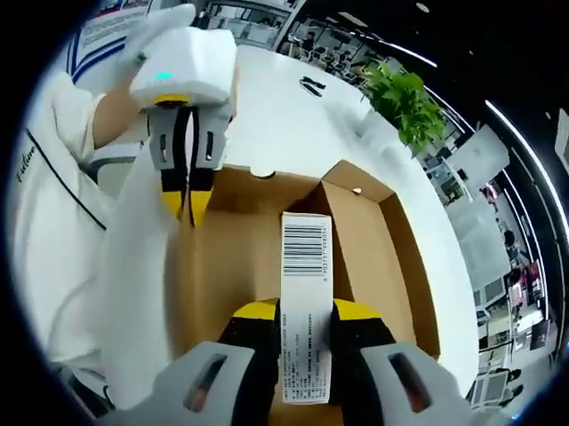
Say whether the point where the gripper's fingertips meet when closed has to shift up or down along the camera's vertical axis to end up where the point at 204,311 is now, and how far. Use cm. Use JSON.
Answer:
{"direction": "down", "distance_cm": 5.4}

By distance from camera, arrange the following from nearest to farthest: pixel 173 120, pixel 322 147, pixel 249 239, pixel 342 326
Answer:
pixel 342 326 → pixel 173 120 → pixel 249 239 → pixel 322 147

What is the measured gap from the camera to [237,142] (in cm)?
34.4

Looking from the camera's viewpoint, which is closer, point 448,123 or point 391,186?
point 391,186

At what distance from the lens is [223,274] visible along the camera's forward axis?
0.689 feet

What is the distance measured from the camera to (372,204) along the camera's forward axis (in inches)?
11.67

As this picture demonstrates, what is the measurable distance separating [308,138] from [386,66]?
41.2cm

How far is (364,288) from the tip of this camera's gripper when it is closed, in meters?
0.082

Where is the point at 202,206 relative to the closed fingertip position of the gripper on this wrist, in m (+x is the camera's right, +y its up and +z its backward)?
(-0.107, 0.065, -0.039)

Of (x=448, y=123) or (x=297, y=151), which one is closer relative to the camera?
(x=297, y=151)

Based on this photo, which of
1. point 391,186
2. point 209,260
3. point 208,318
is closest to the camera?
point 208,318

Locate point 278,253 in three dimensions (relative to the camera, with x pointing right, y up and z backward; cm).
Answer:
(-2.9, -5.2, -25.9)

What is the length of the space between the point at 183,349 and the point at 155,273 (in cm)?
9.8

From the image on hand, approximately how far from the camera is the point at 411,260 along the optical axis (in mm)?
262

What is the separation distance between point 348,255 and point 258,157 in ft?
0.837

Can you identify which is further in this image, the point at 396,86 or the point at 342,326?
the point at 396,86

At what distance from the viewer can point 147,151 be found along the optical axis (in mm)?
242

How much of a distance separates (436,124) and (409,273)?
1.679ft

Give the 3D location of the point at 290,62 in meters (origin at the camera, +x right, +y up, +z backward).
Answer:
(-0.068, 1.114, -1.016)

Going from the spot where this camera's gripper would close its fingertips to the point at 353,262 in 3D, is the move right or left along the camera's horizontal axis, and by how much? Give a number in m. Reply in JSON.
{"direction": "right", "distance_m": 0.046}

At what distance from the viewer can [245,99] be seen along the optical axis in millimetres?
453

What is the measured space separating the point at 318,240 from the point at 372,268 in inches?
5.56

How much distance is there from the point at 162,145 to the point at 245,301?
19.3cm

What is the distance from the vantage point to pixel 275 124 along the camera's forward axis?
0.434m

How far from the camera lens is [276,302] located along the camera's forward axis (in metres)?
0.099

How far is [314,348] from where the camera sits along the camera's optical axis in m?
0.081

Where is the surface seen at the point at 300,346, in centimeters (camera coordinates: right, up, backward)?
(0.0, -6.9, -8.2)
